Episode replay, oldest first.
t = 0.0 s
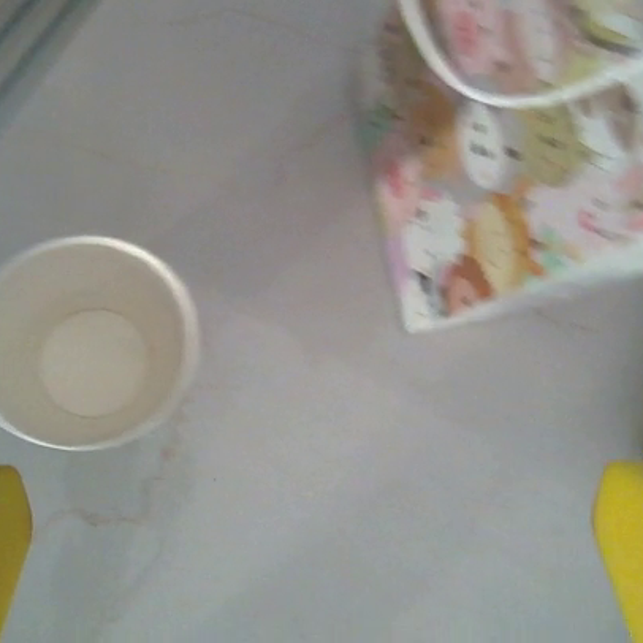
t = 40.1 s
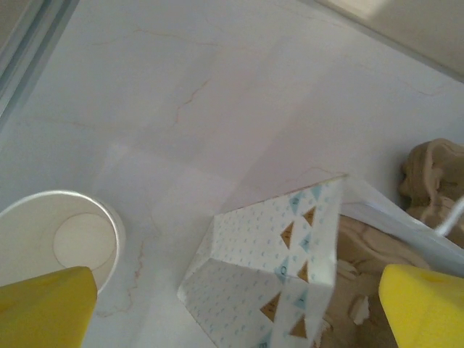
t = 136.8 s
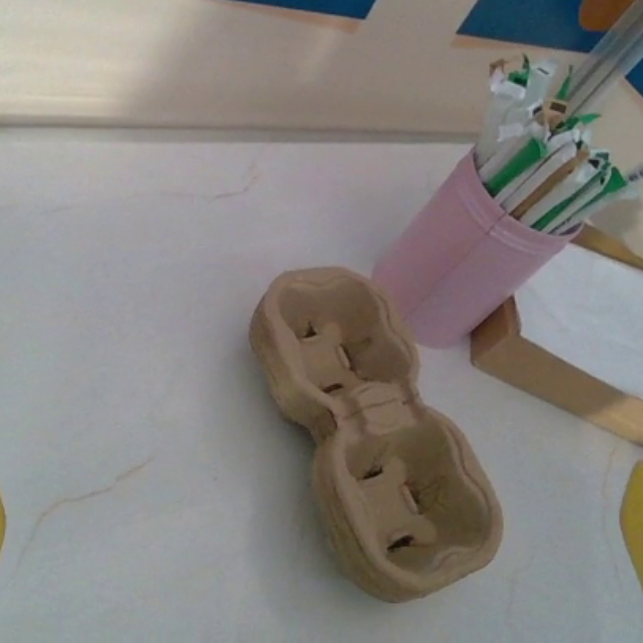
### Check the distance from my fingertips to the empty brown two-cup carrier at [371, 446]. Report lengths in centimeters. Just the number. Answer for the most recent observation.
31.2

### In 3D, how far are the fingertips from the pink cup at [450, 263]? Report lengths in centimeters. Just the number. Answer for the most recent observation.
40.8

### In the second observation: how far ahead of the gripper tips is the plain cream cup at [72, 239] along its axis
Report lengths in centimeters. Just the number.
16.6

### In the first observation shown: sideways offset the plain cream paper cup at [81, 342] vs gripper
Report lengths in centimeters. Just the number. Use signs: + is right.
-12.6

